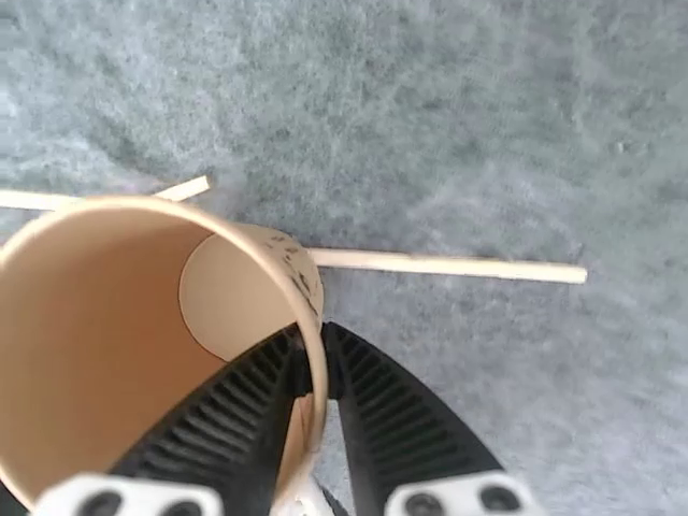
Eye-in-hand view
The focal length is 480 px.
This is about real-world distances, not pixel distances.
* **the point at x=54, y=97 distance from the point at x=370, y=482:** 16 centimetres
* **depth at the point at x=54, y=97:** 16 centimetres
* **nearer item, the point at x=460, y=396 vs the point at x=111, y=114:** the point at x=111, y=114
* **the point at x=460, y=396 / the point at x=111, y=114 distance:** 18 centimetres
